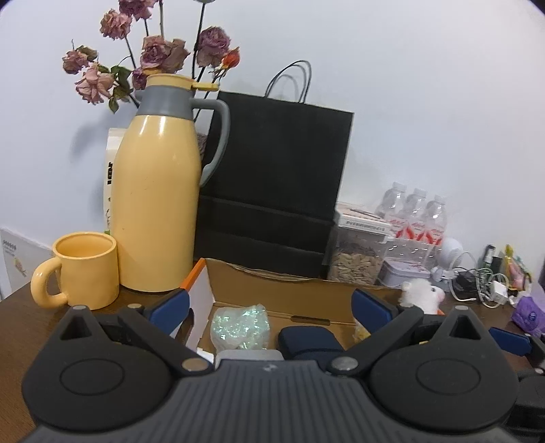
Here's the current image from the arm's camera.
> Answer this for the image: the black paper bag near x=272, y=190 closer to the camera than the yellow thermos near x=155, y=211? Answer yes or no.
no
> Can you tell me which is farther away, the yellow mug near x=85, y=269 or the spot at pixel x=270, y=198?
the spot at pixel x=270, y=198
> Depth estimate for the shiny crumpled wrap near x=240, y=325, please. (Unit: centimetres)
23.9 centimetres
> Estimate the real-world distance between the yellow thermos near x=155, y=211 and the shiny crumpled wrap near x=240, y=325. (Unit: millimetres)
185 millimetres
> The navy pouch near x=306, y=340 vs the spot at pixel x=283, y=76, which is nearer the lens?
the navy pouch near x=306, y=340
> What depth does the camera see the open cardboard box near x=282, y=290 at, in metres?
0.340 metres
